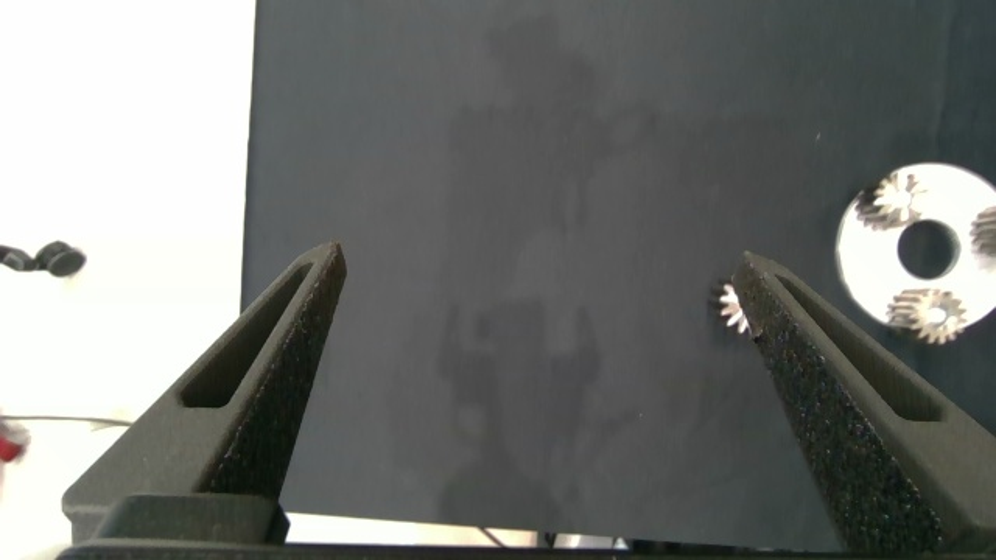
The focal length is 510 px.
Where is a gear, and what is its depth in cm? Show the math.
Pixel: (925, 310)
Edge pixels: (889, 316), (964, 316)
Size in the image = 964 - 889 = 75 px
Actual size ≈ 5.9 cm
Distance from the camera = focal length × actual size / size in the image = 510 × 5.9 / 75 = 40.1 cm
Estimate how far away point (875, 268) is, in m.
0.42
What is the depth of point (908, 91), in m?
0.42
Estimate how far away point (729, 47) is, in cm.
43.3
